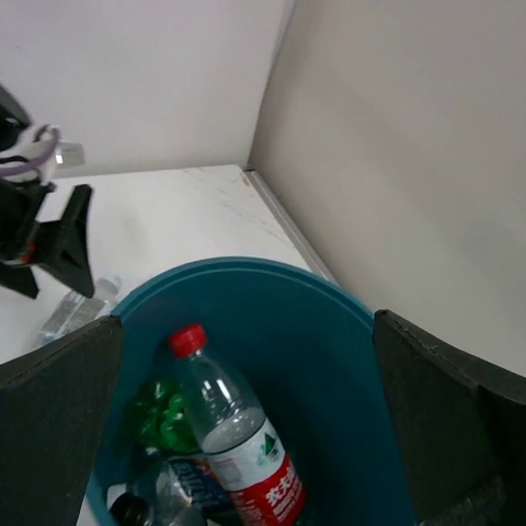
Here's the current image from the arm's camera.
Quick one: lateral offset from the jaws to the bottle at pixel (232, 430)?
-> 0.8 inches to the left
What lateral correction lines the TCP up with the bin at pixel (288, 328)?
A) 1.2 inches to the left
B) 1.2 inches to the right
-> B) 1.2 inches to the right
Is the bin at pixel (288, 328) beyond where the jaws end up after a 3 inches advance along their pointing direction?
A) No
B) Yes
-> B) Yes
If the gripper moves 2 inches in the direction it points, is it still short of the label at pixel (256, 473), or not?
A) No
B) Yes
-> A) No
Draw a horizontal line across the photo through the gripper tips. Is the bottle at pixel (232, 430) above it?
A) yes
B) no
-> B) no
